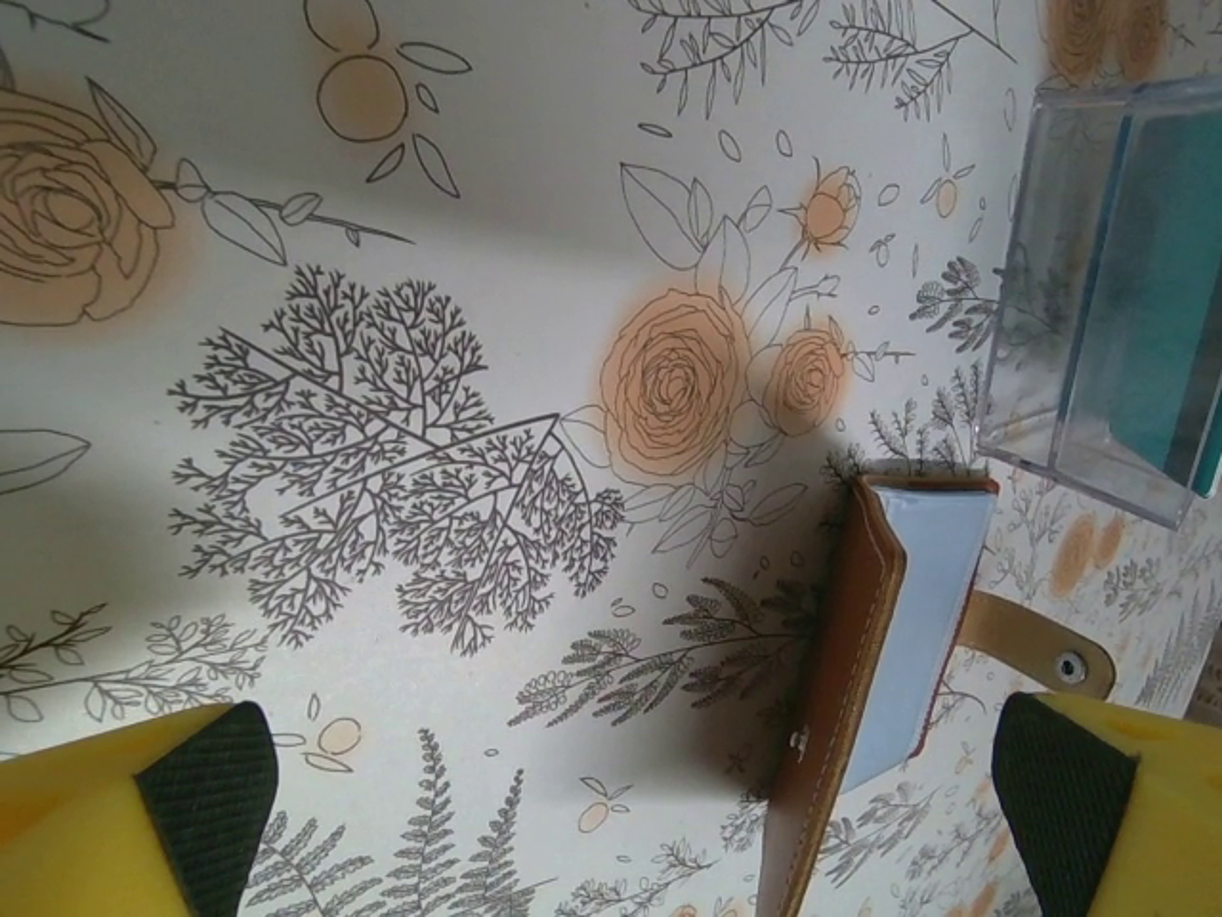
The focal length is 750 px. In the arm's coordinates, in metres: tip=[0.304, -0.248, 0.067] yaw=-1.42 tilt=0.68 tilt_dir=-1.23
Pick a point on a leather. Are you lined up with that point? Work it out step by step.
Leather: at (1028, 640)
Where the gripper would land, going straight down: (446, 581)
Offset right in the picture ≈ 0.178 m
Offset up in the picture ≈ -0.071 m
Picture right, in the arm's axes = (cos(yaw), sin(yaw)) = (cos(-1.42), sin(-1.42)) = (0.150, -0.989)
Picture up, in the arm's axes = (-sin(yaw), cos(yaw)) = (0.989, 0.150)
Move = offset right × picture right + offset up × picture up = 0.178 × (0.150, -0.989) + (-0.071) × (0.989, 0.150) = (-0.044, -0.187) m
Goal = tip + move = (0.304, -0.248) + (-0.044, -0.187) = (0.260, -0.435) m
Distance to move = √((-0.044)² + (-0.187)²) = 0.192 m
Lined up (within 0.02 m)? 0.192 ≥ 0.02, so no
